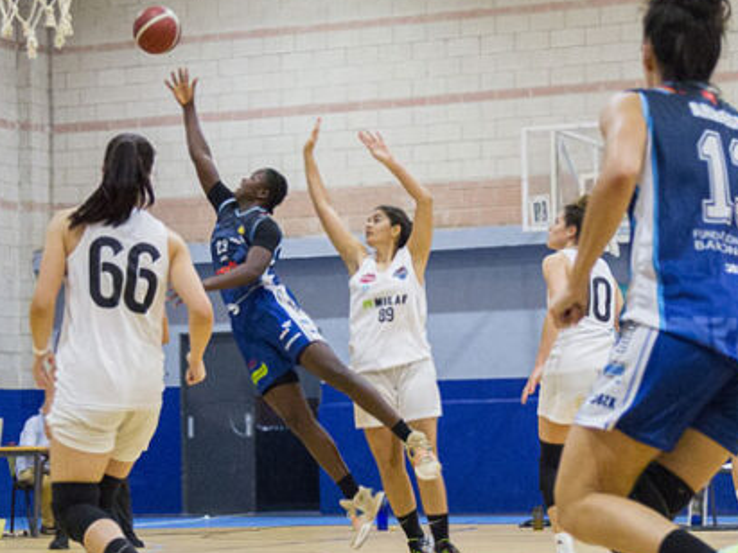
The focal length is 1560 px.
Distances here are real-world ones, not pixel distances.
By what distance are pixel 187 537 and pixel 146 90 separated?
730 centimetres

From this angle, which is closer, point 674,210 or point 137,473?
point 674,210

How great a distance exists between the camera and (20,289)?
1951cm

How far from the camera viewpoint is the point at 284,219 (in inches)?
736

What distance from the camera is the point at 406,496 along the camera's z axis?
7.89 metres

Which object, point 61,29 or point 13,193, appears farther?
point 13,193

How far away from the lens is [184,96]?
303 inches

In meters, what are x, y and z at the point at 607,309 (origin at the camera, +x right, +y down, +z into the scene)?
(1.23, 0.17, 8.06)

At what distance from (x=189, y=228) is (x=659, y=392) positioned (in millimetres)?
15665

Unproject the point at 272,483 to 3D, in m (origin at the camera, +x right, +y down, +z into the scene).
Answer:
(-1.17, 2.49, 18.75)

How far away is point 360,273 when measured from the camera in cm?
830

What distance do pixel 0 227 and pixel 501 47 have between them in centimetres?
656

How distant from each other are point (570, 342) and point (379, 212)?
120cm

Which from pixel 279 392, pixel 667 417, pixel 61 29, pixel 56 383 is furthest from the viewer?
pixel 61 29

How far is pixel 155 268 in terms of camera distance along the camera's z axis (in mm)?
5453

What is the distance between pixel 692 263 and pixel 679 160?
0.25 metres

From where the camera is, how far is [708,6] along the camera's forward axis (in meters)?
3.88

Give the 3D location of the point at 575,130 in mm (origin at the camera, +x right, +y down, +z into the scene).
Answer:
(2202, -1562, 16663)

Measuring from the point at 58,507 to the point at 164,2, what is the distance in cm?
1462

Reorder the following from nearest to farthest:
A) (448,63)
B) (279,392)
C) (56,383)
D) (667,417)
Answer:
(667,417), (56,383), (279,392), (448,63)

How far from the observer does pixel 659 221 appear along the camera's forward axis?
375 centimetres

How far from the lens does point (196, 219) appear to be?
19008 mm

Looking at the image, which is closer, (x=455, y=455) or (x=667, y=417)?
(x=667, y=417)
